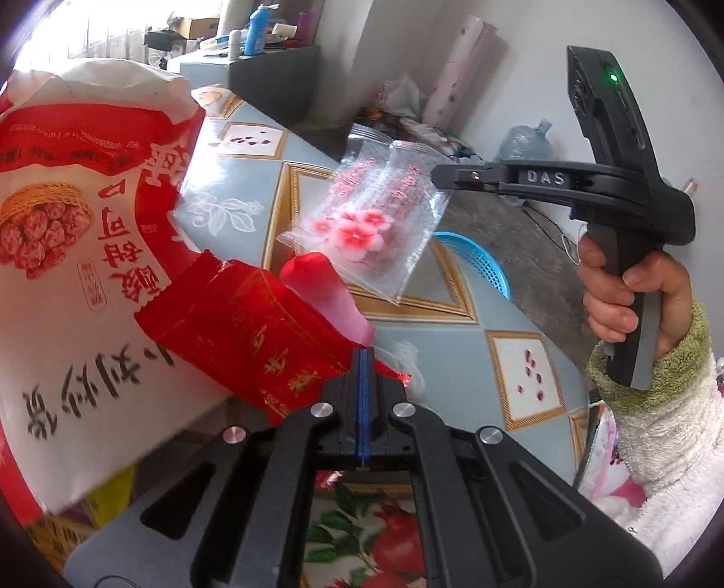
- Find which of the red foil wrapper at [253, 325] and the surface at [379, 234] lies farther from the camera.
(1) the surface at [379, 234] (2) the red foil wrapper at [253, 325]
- 1
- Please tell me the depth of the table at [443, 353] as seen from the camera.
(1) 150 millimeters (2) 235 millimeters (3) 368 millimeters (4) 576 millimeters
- 1
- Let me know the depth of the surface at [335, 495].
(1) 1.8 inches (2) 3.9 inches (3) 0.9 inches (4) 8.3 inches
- 2
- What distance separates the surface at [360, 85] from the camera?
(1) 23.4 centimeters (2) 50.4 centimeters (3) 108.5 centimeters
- 3
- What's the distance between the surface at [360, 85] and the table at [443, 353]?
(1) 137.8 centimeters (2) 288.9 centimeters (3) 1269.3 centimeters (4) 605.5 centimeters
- 1
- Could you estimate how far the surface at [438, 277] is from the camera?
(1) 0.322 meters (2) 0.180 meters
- 2
